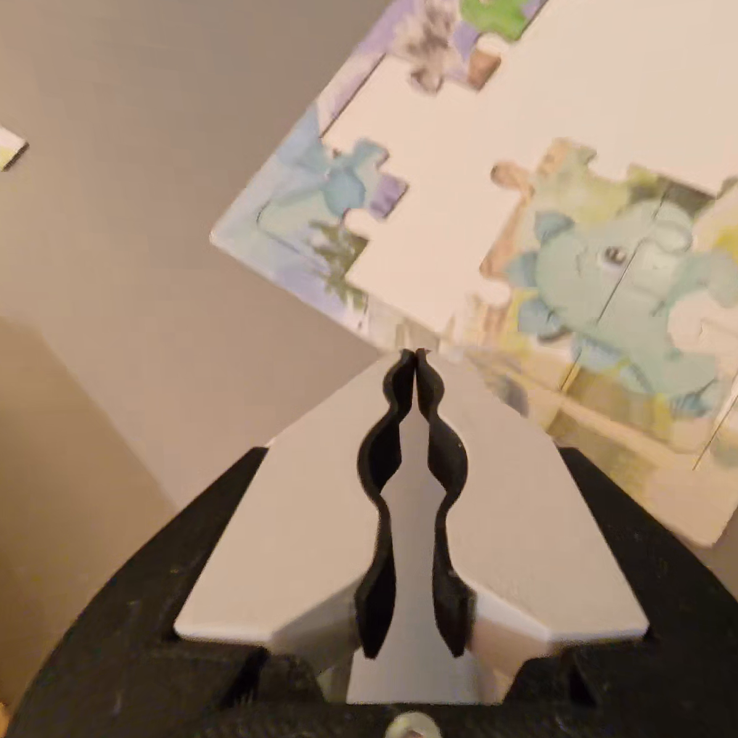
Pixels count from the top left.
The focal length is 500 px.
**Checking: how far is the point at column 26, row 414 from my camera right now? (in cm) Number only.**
21

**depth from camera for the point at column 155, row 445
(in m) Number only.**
0.19

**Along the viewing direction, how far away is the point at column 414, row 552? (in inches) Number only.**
6

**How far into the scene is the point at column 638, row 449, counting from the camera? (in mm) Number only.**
151

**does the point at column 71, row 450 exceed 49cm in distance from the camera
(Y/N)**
N

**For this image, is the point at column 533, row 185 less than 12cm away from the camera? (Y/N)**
N

